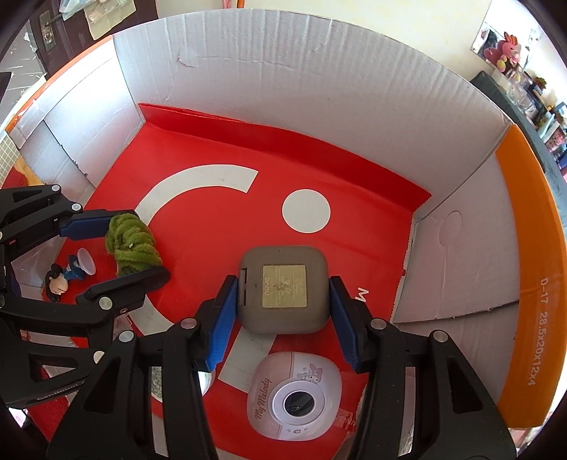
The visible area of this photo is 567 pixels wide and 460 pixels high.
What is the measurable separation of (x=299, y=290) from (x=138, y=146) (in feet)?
0.609

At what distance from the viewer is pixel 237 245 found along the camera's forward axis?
0.134 meters

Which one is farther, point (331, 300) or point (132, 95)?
point (132, 95)

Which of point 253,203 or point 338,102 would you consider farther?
point 253,203

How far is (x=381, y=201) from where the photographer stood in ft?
0.477

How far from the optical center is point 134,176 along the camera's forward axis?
0.489 feet

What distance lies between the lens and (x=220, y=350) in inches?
2.98

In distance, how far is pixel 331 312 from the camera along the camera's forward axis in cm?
10.2

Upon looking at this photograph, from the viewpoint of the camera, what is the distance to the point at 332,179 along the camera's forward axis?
0.150 metres

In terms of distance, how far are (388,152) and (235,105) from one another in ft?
0.345

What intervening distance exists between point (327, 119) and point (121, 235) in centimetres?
14.1

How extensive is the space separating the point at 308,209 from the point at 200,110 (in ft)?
0.367

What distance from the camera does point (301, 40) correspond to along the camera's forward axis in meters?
0.081

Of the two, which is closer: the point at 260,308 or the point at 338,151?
the point at 260,308

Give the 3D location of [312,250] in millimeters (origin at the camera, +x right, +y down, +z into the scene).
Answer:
(16, 13, 117)

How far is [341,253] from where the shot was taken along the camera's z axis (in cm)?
13.4

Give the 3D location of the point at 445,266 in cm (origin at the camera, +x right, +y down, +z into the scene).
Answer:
(9.2, 2.3, 9.6)

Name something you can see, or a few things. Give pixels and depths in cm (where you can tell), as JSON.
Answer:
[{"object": "grey square case", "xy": [284, 287], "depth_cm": 10.6}, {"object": "small figurine", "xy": [68, 274]}]
